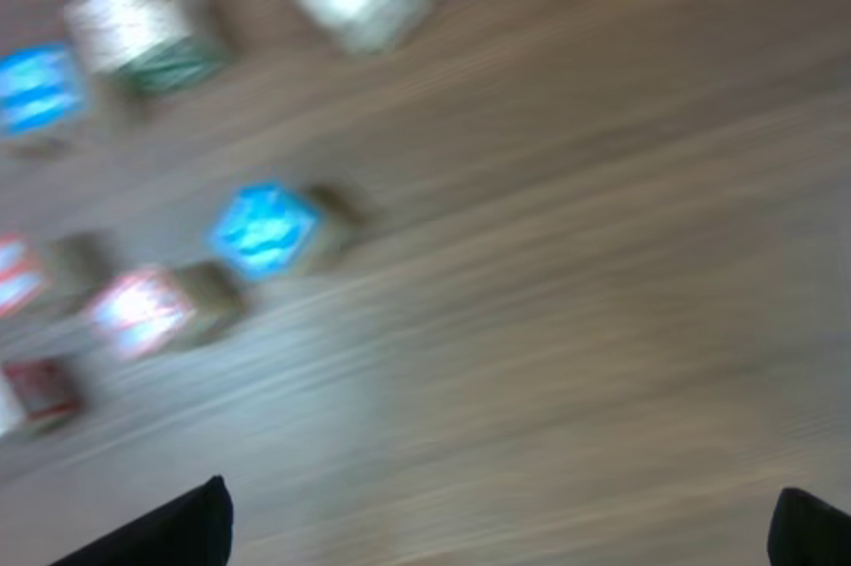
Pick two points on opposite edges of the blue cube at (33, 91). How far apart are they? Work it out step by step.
Real size ≈ 3.3 cm
Opposite edges: (18, 52), (47, 126)
Size in the image = √((47 − 18)² + (126 − 52)²) = 79 px
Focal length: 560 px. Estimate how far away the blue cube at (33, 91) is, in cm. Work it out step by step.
Distance = focal length × real size / size in the image = 560 × 3.3 / 79 = 23.4 cm
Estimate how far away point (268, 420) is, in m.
0.260
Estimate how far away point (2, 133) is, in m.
0.257
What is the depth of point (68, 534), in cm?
27.7
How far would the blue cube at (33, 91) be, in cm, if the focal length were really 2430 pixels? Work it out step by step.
Distance = focal length × real size / size in the image = 2430 × 3.3 / 79 = 101.5 cm
